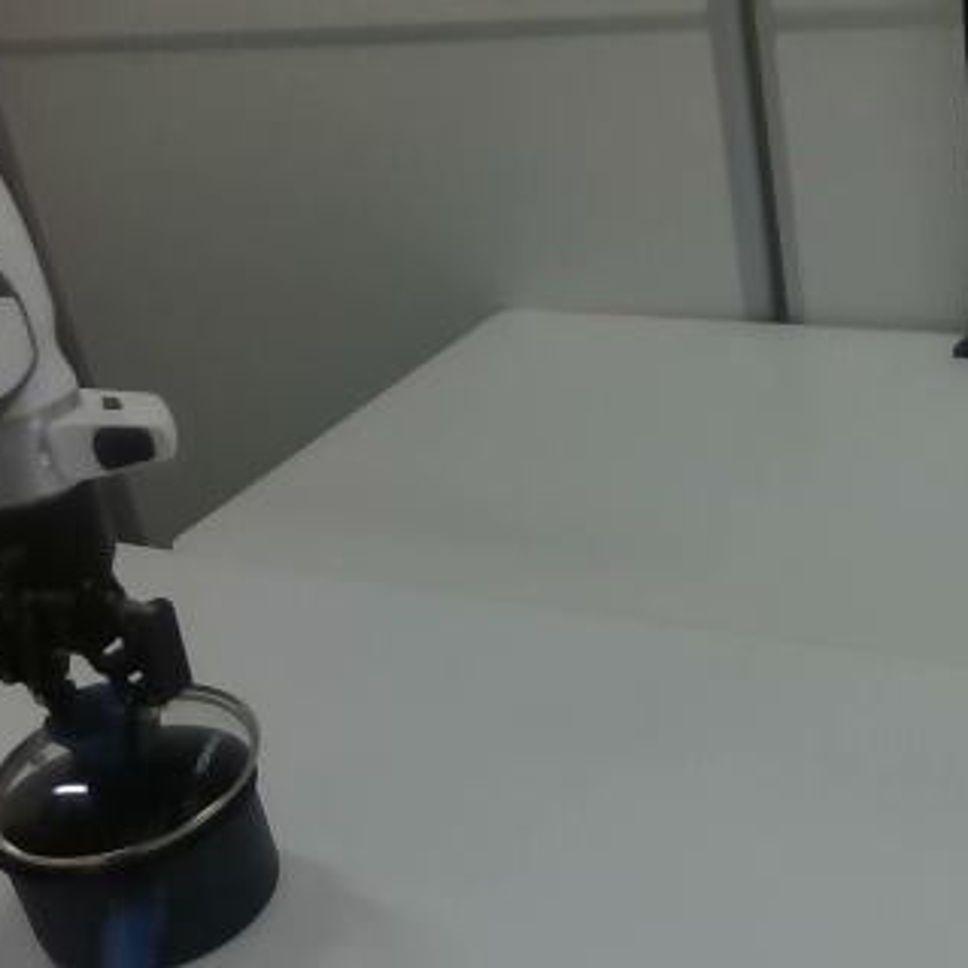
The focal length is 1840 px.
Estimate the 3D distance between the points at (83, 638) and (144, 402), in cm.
14.3
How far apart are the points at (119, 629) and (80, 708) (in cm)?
8.6
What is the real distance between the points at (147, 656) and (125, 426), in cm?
13.4
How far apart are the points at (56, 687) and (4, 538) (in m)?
0.130
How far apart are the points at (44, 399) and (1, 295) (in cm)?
8.2
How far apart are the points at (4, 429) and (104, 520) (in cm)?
8.9
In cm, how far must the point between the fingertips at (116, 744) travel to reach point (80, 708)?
3.5
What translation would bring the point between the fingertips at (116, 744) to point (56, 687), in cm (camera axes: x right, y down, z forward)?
-3.4, -3.6, -1.1
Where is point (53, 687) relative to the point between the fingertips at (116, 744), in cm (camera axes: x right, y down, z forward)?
-3.5, -3.6, -1.3
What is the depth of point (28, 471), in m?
1.011
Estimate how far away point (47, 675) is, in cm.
111.9
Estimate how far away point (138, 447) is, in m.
1.038
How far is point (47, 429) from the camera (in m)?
1.010
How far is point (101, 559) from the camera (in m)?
1.065
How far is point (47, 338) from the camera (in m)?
1.007
